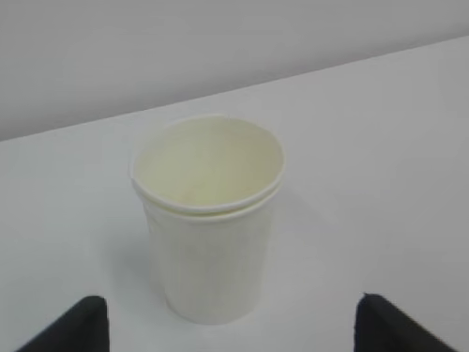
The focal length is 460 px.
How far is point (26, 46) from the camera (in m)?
0.37
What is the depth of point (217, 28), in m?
0.43
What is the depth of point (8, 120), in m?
0.40
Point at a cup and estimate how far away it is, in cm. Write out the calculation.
Location: (206, 176)
Opposite edges: (179, 313), (217, 115)
Size in pixels = sqrt((217 - 179)**2 + (313 - 115)**2) = 202 px
Real size ~ 10.4 cm
Depth = focal length * real size / size in pixels = 460 * 10.4 / 202 = 23.7 cm
